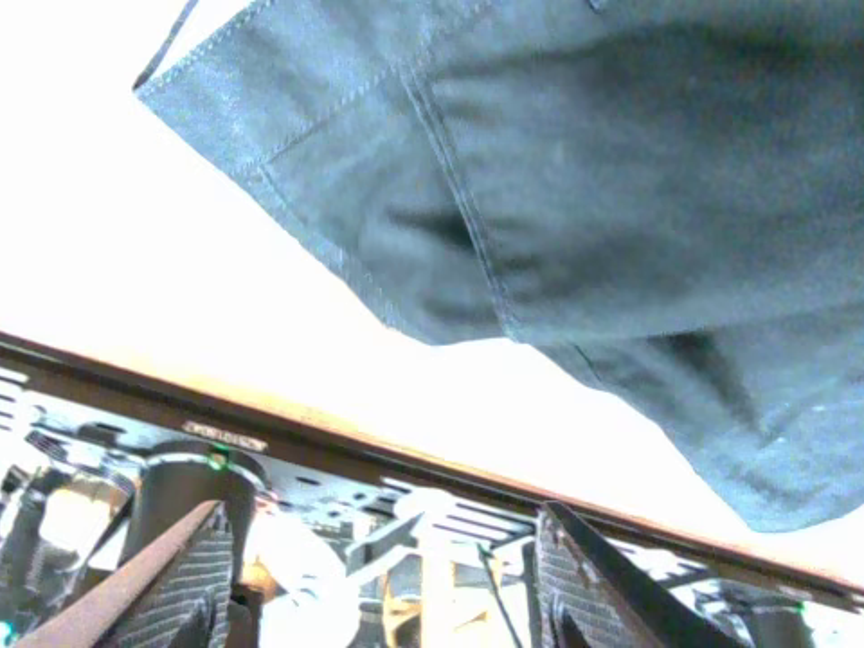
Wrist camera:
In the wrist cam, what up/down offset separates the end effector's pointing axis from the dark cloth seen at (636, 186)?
Up 0.03 metres.
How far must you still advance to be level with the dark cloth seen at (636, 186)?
0.13 metres.
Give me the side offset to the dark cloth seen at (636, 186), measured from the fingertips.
Right 0.08 metres.
